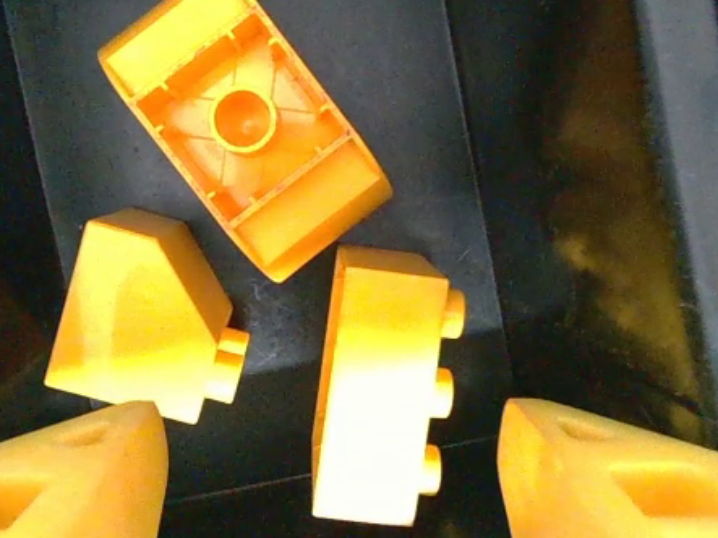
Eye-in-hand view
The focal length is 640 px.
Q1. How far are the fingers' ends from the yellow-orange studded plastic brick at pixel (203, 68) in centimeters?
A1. 7.2 centimeters

